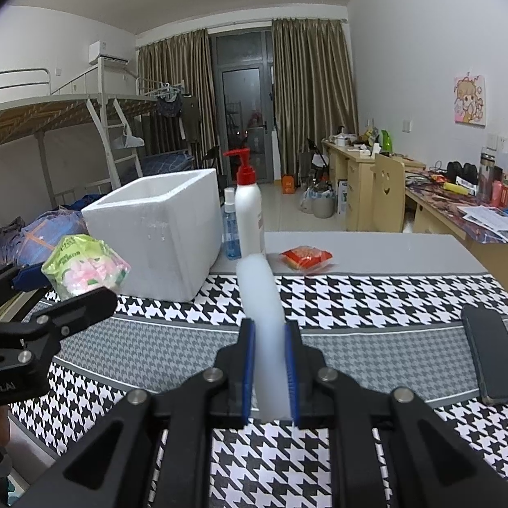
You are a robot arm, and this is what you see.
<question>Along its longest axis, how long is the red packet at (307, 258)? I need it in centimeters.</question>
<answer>8.7</answer>
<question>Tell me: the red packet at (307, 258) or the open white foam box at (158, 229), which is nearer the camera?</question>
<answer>open white foam box</answer>
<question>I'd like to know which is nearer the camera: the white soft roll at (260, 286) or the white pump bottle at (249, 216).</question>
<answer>white soft roll</answer>
